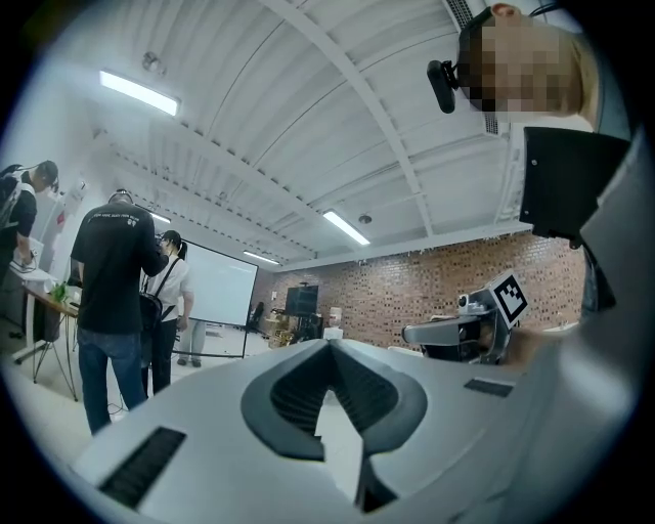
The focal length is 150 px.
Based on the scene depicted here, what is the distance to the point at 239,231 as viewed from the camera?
4.618 meters

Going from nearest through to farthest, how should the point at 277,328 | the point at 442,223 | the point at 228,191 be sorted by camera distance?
the point at 228,191 < the point at 442,223 < the point at 277,328

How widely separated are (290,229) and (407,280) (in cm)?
334.9

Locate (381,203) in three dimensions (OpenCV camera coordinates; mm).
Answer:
(1011, -1070, 2918)

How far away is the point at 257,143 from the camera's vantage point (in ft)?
5.990

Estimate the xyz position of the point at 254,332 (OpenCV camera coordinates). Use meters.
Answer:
(-3.338, 3.316, 5.957)

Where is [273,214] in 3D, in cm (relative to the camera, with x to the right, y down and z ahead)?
(-139.9, -103.8, 360.0)

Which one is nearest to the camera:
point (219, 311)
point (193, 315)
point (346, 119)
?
point (346, 119)

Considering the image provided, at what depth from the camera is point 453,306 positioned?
2.561 m

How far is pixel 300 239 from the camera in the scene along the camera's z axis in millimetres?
4798

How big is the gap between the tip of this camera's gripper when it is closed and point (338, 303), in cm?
441.1

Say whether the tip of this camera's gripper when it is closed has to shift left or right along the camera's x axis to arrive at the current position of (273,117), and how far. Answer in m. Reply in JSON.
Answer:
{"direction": "left", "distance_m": 0.717}

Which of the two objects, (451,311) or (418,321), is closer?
(451,311)

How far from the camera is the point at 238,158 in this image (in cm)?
204.0

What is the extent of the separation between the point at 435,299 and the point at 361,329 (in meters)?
1.876

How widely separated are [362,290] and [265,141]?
3.783m

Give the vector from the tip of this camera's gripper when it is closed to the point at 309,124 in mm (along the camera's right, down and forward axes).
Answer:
(-273, -1713, 1468)

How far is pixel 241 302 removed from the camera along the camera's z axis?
88.09 inches

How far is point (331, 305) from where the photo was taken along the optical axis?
4.446 m

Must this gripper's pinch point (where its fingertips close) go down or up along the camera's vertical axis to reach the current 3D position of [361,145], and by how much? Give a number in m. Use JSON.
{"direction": "up", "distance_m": 1.573}

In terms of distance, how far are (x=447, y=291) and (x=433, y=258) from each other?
801 millimetres

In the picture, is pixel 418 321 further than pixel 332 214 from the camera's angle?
Yes

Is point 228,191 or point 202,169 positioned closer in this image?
point 202,169

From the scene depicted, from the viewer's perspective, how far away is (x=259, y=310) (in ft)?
20.828

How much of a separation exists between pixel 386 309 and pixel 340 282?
5.154 feet

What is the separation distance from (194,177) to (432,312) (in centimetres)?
565.4

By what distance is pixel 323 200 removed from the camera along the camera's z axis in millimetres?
2994
